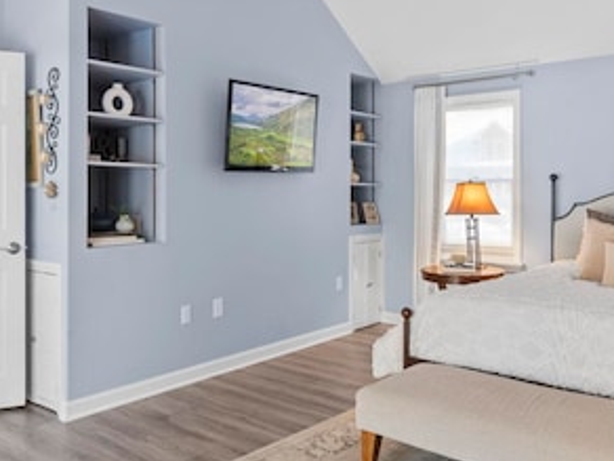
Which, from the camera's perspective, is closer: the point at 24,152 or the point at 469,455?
the point at 469,455

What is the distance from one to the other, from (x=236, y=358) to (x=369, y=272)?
1.88 meters

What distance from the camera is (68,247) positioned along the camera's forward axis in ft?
12.3

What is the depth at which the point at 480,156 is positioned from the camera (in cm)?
587

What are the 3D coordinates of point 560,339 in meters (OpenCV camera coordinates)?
(1.14, 0.49, 3.10)

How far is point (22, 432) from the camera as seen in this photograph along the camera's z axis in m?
3.61

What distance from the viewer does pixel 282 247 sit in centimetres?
523

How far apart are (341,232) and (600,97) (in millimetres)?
2339

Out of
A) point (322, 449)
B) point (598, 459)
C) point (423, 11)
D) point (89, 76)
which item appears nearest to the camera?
point (598, 459)

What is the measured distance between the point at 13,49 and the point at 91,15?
1.89ft

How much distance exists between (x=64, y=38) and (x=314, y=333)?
308 cm

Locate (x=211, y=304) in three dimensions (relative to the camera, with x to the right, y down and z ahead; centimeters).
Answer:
(-67, 50, 463)

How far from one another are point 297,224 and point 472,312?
2.22m

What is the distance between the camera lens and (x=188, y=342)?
4489 mm

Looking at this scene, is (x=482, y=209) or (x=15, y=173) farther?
(x=482, y=209)

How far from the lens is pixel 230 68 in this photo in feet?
15.4

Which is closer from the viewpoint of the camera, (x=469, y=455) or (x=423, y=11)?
(x=469, y=455)

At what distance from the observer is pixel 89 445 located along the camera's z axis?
3437 millimetres

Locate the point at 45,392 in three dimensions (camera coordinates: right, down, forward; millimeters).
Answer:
(-1564, 955, 3964)

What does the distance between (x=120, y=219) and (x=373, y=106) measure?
3.10 meters

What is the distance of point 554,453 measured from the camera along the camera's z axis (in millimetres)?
2478

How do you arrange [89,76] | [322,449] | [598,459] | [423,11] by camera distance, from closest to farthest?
[598,459], [322,449], [89,76], [423,11]

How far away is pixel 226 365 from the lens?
4.77m
